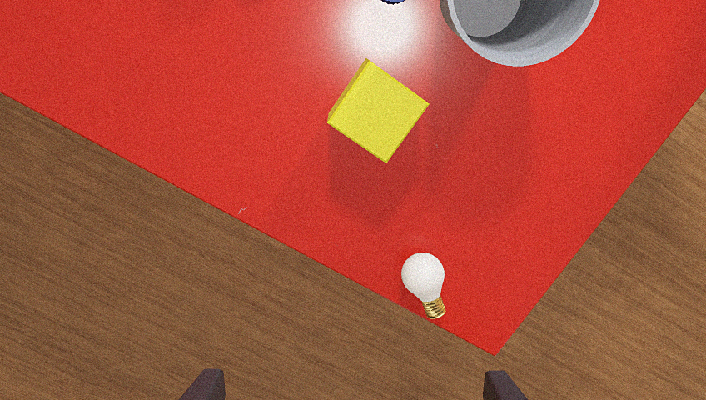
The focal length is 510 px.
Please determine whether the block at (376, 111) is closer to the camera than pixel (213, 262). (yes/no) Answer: Yes
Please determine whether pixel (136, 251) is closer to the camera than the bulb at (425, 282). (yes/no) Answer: No
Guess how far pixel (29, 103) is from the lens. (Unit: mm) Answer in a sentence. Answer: The distance from the camera to pixel (29, 103) is 375 mm.
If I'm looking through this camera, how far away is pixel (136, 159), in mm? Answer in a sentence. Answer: The range from the camera to pixel (136, 159) is 390 mm.
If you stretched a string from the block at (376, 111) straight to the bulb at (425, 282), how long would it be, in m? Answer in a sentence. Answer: A string stretched from the block at (376, 111) to the bulb at (425, 282) would measure 0.139 m.
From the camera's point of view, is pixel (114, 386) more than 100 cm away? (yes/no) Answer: Yes
